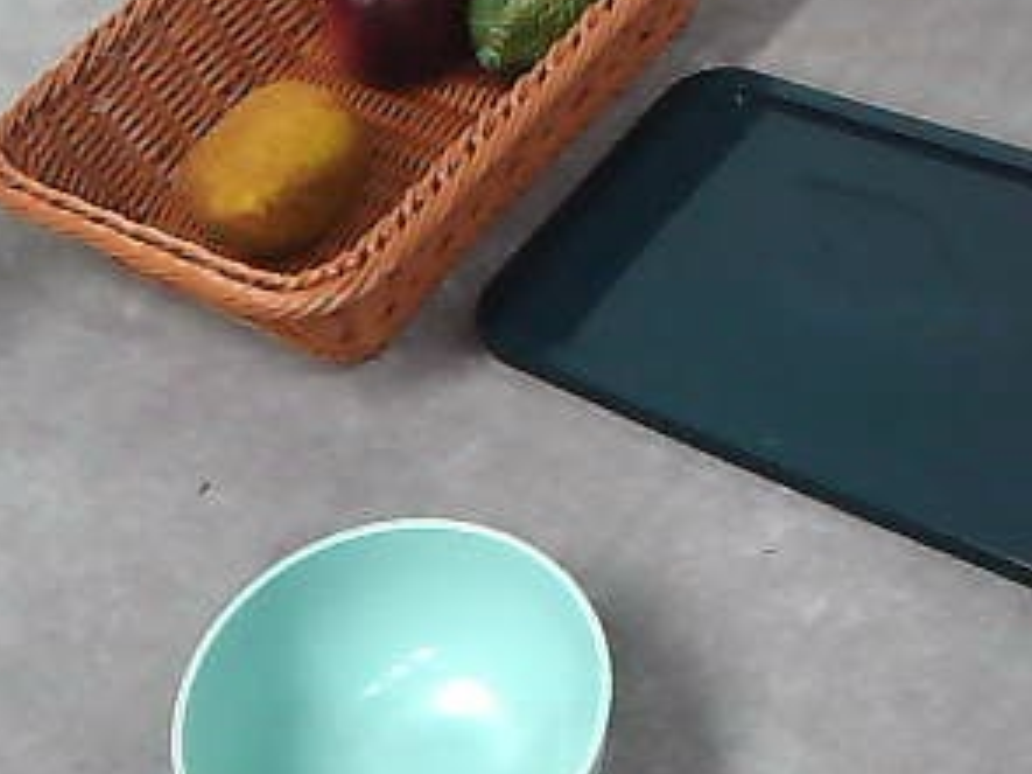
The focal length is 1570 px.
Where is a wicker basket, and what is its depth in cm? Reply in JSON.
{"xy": [82, 155], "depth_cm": 61.8}
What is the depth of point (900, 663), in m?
0.45
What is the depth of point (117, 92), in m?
0.62
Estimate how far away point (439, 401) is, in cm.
55.2
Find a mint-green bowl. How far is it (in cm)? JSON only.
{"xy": [393, 702], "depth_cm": 46.3}
